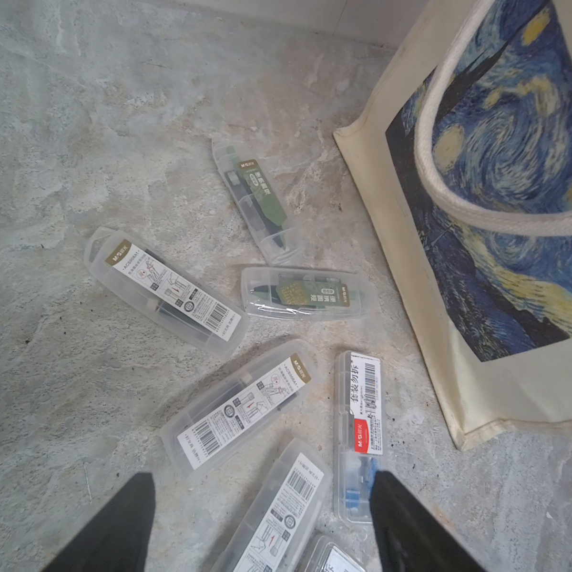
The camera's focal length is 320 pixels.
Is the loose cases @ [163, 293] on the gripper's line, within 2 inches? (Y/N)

N

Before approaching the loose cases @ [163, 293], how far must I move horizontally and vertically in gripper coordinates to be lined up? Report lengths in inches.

3.3 inches left, 1.0 inches down

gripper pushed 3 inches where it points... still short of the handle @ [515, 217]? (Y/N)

Y

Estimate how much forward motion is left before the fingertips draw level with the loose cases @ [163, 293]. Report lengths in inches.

6.9 inches

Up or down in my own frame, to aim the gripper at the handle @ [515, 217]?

up

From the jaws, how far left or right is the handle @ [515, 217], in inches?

5.5 inches right

